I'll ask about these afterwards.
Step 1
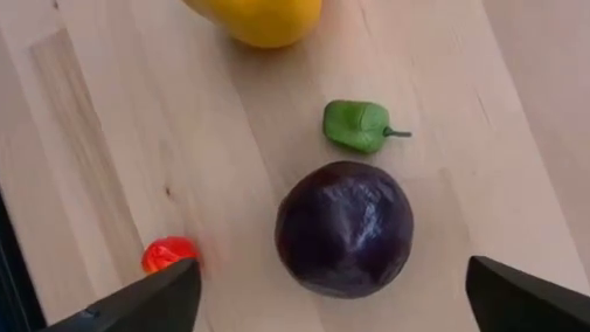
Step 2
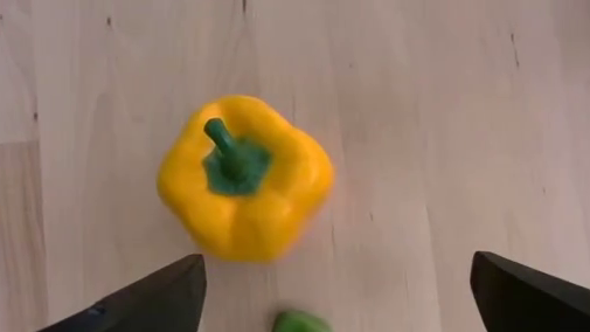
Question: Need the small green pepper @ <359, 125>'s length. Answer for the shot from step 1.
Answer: 42 mm or so.

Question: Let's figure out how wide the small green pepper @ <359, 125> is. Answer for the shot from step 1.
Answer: Probably around 25 mm.

